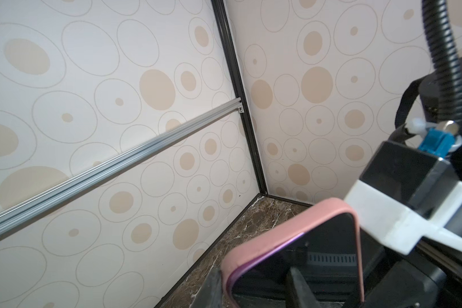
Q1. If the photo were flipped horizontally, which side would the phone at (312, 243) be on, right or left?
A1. Left.

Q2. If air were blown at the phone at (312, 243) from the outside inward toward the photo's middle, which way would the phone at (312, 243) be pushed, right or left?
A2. Left.

